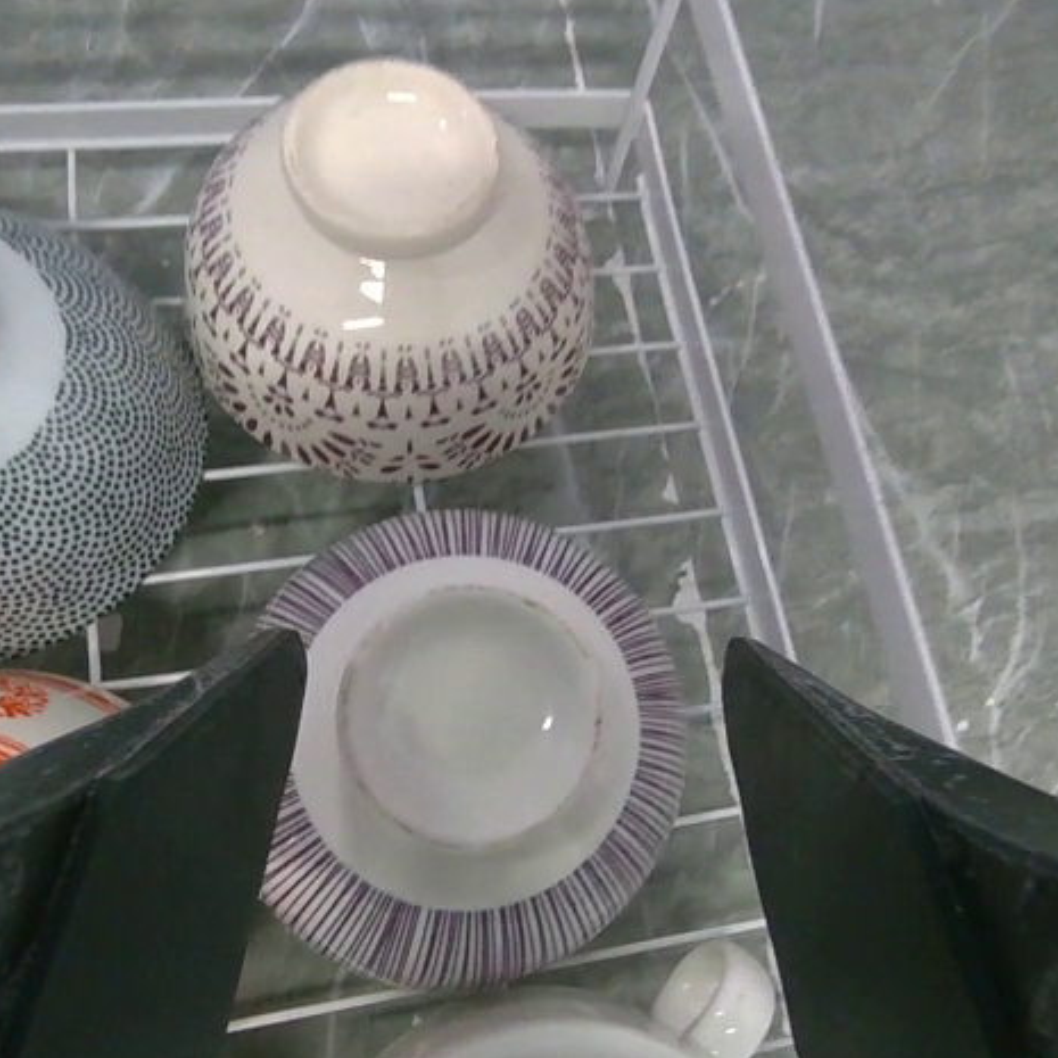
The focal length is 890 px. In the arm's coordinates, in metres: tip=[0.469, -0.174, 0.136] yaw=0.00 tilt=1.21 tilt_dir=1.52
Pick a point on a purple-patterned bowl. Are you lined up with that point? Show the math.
Purple-patterned bowl: at (483, 792)
Spot straight below the gripper: (514, 679)
Offset right in the picture: about -0.006 m
Offset up in the picture: about -0.021 m
Picture right, in the arm's axes = (cos(yaw), sin(yaw)) = (cos(0.00), sin(0.00)) = (1.000, 0.000)
Picture up, in the arm's axes = (-sin(yaw), cos(yaw)) = (0.000, 1.000)
Move = offset right * picture right + offset up * picture up = -0.006 * (1.000, 0.000) + (-0.021) * (0.000, 1.000) = (-0.006, -0.021) m
Goal = tip + move = (0.469, -0.174) + (-0.006, -0.021) = (0.463, -0.195) m
Distance to move = sqrt((-0.006)^2 + (-0.021)^2) = 0.022 m
Lined up (within 0.02 m)? 0.022 >= 0.02, so no
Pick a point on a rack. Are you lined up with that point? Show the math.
Rack: at (255, 524)
Spot straight below the gripper: (514, 679)
Offset right in the picture: about -0.069 m
Offset up in the picture: about 0.065 m
Picture right, in the arm's axes = (cos(yaw), sin(yaw)) = (cos(0.00), sin(0.00)) = (1.000, 0.000)
Picture up, in the arm's axes = (-sin(yaw), cos(yaw)) = (0.000, 1.000)
Move = offset right * picture right + offset up * picture up = -0.069 * (1.000, 0.000) + 0.065 * (0.000, 1.000) = (-0.069, 0.065) m
Goal = tip + move = (0.469, -0.174) + (-0.069, 0.065) = (0.400, -0.109) m
Distance to move = sqrt((-0.069)^2 + 0.065^2) = 0.095 m
Lined up (within 0.02 m)? 0.095 >= 0.02, so no
